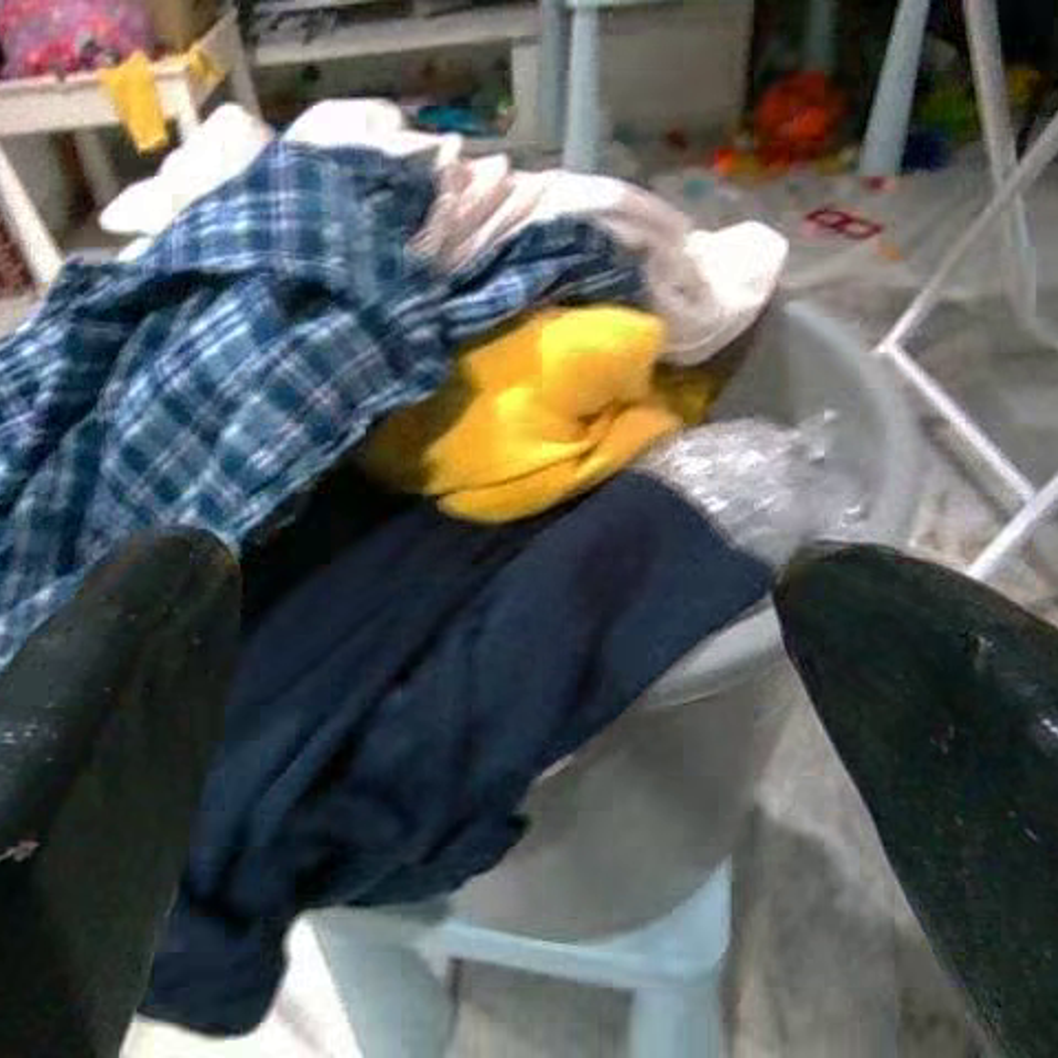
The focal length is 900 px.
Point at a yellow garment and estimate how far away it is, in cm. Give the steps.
Location: (541, 400)
Edge pixels: (404, 492), (662, 340)
Span in the image = sqrt((662 - 404)^2 + (492 - 340)^2) = 299 px
True span ≈ 11.9 cm
Depth = focal length * true span / span in the image = 900 * 11.9 / 299 = 35.8 cm
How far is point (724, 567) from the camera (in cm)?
33.1
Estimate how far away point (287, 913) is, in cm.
31.5
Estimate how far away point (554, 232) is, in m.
0.356
